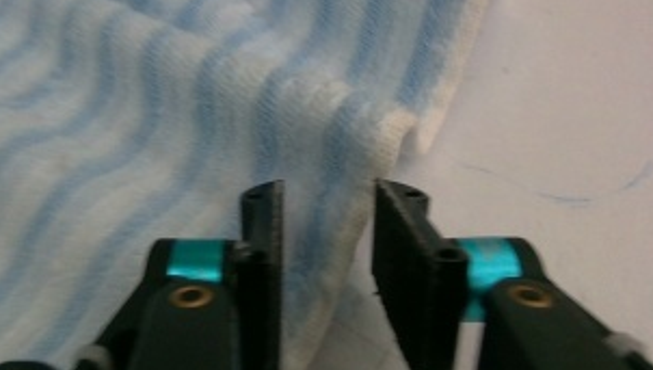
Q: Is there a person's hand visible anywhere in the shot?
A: No, there is no hand in view.
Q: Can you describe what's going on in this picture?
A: A black two-fingered gripper with shiny teal bands is poised over the edge of a blue and white striped cloth. The cloth lies rumpled on a pale surface that has a few faint blue marks on it. The gripper's jaws are open, with the cloth's edge near the gap between them.
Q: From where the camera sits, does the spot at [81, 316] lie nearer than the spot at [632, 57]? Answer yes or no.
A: Yes
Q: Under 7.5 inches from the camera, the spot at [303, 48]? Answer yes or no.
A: Yes
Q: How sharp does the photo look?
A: Rather soft and slightly blurry.
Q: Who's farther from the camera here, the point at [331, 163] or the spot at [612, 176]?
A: The spot at [612, 176]
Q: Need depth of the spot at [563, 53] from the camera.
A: 6.6 inches
